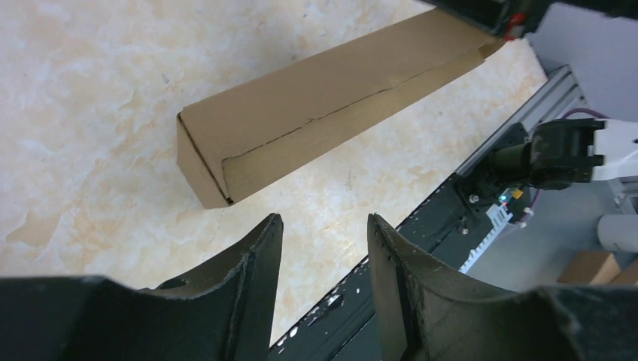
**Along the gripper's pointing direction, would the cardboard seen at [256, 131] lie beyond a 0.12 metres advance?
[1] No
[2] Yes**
1

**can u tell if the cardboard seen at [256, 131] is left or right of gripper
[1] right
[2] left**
2

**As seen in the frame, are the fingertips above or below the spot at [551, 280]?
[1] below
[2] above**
2

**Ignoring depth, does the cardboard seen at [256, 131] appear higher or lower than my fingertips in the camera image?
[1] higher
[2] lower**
1

